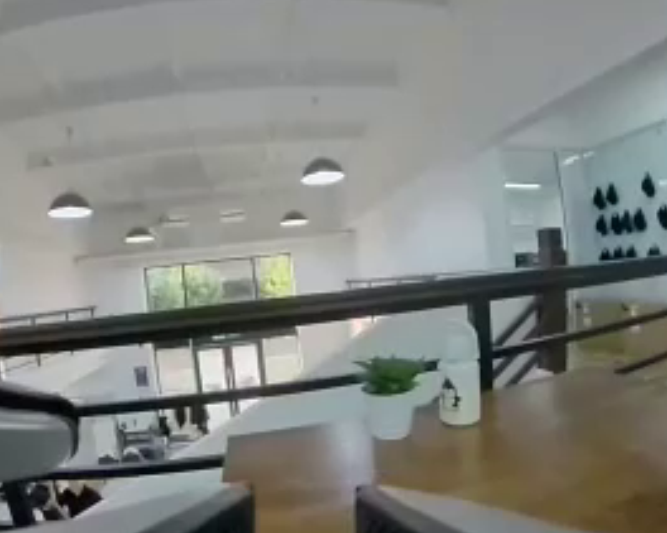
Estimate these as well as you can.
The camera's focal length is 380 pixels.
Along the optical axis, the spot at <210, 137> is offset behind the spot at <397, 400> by 444cm.
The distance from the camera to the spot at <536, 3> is 240cm.
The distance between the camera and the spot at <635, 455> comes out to 48cm.
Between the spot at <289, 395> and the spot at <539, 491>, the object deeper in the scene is the spot at <289, 395>.
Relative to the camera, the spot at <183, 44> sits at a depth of 350cm.
